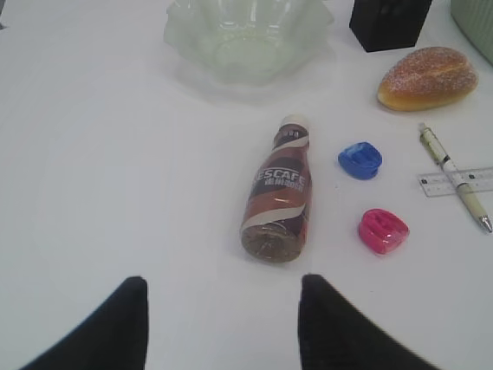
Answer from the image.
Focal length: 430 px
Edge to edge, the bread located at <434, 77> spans 6.6 centimetres.
